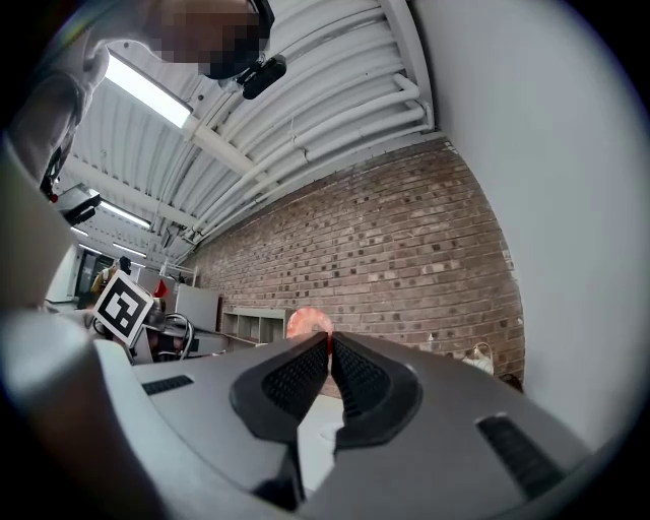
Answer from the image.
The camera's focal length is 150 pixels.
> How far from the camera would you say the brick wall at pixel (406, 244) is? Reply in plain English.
86.6 centimeters, roughly.
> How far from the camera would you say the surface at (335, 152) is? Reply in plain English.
122.2 centimeters, roughly.
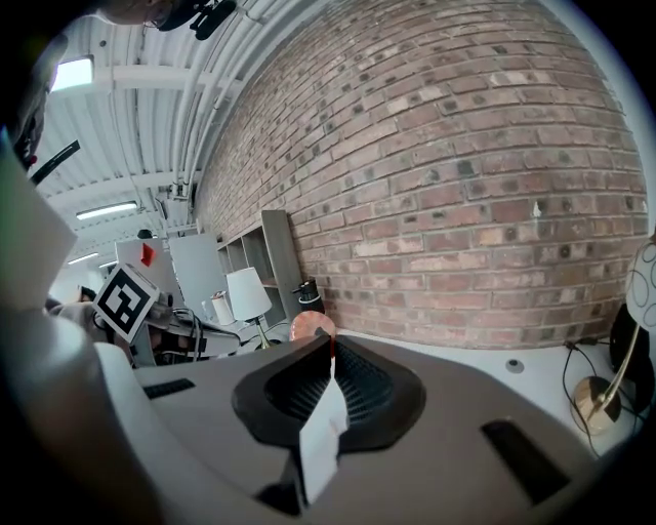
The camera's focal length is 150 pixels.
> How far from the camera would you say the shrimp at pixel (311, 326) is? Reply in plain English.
11.9 centimeters, roughly.
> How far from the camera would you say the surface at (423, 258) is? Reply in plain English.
39.9 centimeters, roughly.
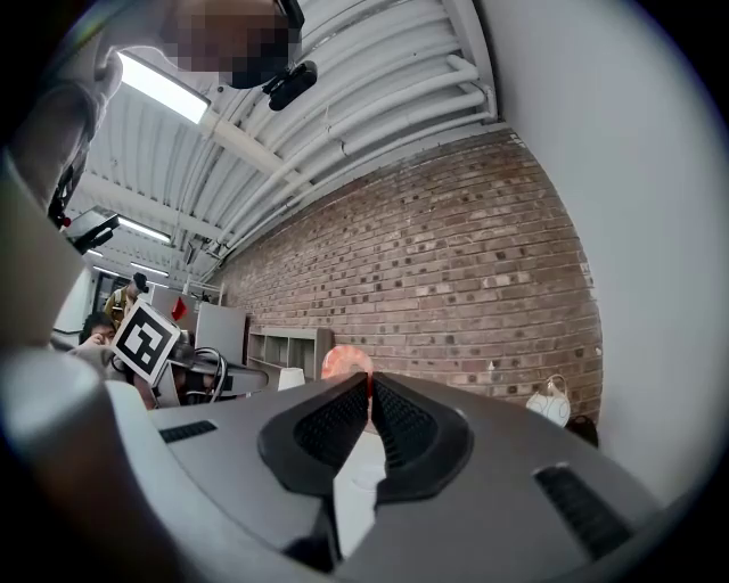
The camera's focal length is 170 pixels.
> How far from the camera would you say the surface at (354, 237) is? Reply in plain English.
116.1 centimeters, roughly.
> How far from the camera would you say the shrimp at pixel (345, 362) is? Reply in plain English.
11.9 centimeters, roughly.
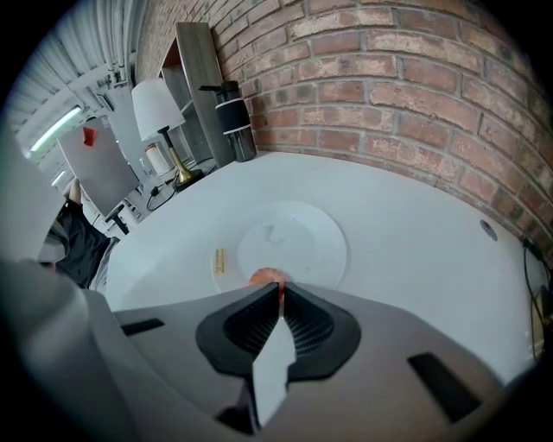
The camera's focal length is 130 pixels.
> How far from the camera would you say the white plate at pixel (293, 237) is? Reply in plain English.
15.7 centimeters, roughly.
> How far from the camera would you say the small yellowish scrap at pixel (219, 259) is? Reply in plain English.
15.1 centimeters, roughly.
